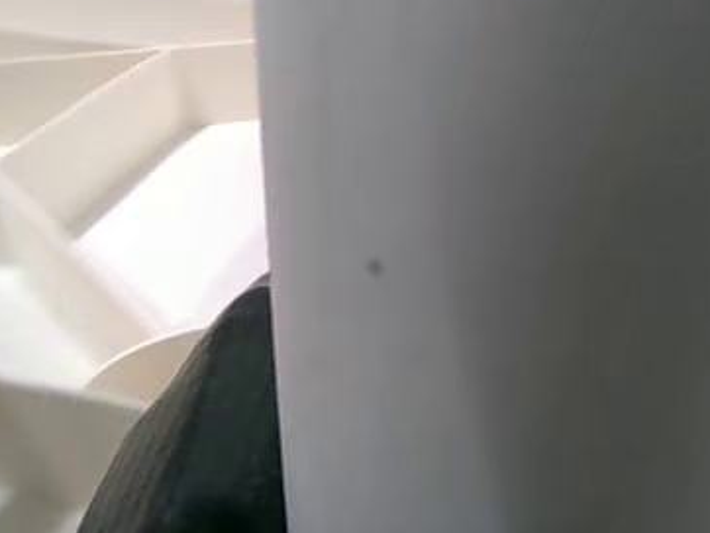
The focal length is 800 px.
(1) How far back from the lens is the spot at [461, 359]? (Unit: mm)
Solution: It's about 54 mm away.
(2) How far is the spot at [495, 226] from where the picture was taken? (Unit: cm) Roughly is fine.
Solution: Roughly 5 cm.
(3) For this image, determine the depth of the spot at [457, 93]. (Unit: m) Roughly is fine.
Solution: I'd say 0.04 m.
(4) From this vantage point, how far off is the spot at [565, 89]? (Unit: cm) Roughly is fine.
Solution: Somewhere near 4 cm.
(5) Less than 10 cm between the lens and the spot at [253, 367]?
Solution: yes
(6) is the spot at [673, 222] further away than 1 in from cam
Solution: yes
